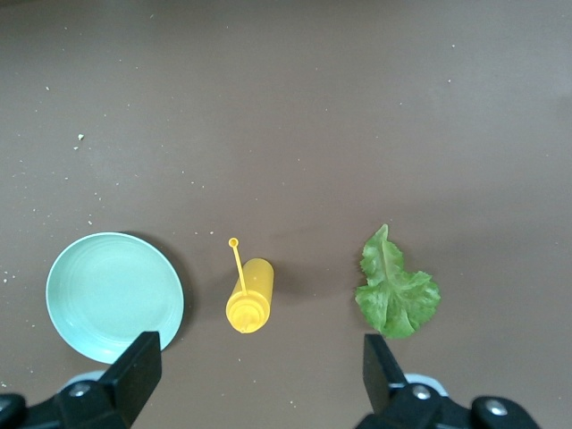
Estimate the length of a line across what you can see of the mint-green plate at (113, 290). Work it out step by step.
Actual span ≈ 19.5 cm
Opposite edges: (49, 313), (178, 277)
Span in pixels = √((178 − 49)² + (313 − 277)²) = 134 px
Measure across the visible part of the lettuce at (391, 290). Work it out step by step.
Actual span ≈ 14.0 cm
Opposite edges: (362, 256), (421, 325)
Span in pixels = √((421 − 362)² + (325 − 256)²) = 91 px
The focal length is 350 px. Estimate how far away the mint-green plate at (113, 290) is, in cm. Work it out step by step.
Depth = focal length × actual span ÷ span in pixels = 350 × 19.5 ÷ 134 = 50.9 cm
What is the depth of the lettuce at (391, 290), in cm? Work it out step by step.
Depth = focal length × actual span ÷ span in pixels = 350 × 14.0 ÷ 91 = 53.8 cm
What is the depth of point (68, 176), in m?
0.492
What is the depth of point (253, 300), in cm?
36.3
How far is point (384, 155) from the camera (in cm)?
48.6
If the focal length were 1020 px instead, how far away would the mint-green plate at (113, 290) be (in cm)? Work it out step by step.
Depth = focal length × actual span ÷ span in pixels = 1020 × 19.5 ÷ 134 = 148.4 cm
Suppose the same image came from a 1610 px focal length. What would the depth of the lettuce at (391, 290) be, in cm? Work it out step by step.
Depth = focal length × actual span ÷ span in pixels = 1610 × 14.0 ÷ 91 = 247.7 cm
